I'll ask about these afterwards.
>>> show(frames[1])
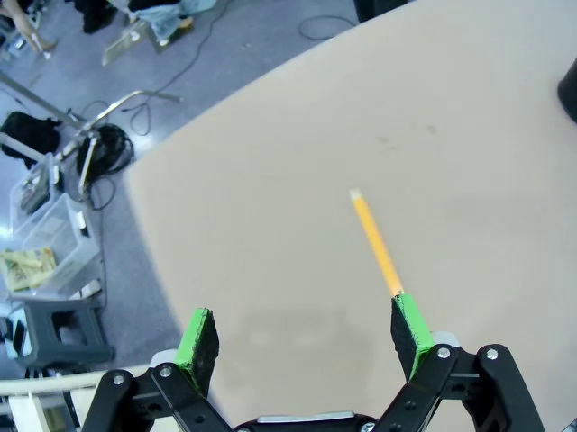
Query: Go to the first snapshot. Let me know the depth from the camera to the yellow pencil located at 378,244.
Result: about 32.4 centimetres
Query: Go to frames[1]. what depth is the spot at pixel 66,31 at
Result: about 230.3 centimetres
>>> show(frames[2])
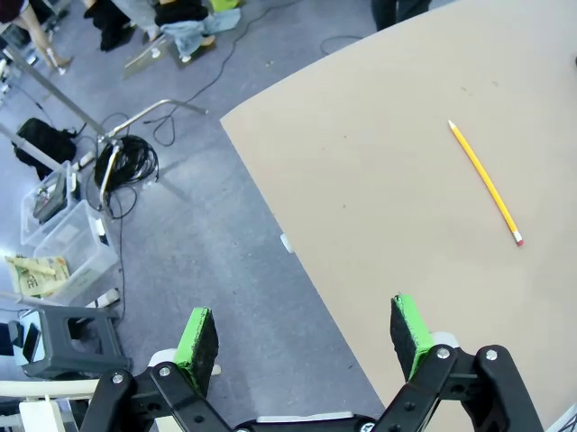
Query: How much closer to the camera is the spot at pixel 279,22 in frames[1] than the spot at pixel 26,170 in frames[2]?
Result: 54.2 centimetres
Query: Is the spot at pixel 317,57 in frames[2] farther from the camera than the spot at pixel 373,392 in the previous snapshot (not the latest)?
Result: yes
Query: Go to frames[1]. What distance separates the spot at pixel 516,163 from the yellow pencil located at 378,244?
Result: about 19.1 centimetres
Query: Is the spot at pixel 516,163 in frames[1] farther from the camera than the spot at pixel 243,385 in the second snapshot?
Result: no
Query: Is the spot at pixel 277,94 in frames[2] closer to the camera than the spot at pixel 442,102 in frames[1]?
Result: no
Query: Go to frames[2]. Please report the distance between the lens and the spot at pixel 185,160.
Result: about 159.0 centimetres
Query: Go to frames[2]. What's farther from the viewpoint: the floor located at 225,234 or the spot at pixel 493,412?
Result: the floor located at 225,234
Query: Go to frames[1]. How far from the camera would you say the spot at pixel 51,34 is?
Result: about 241.7 centimetres
